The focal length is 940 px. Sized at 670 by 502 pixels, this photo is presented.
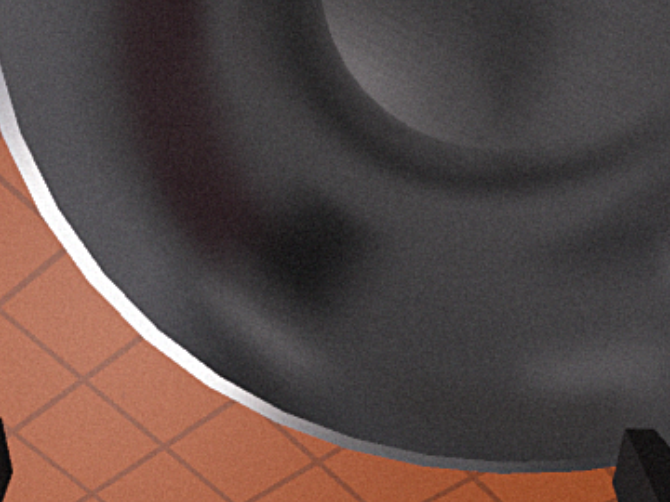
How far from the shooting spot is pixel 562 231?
19.0cm

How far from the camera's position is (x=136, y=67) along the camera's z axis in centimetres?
16.3

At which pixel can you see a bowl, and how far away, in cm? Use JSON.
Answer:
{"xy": [456, 101], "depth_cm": 18.1}

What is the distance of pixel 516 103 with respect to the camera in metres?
0.18

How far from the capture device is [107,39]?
15.7 centimetres

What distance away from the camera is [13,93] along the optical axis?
0.14 metres

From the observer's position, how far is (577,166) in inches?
7.36

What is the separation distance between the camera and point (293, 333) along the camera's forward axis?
0.597 ft
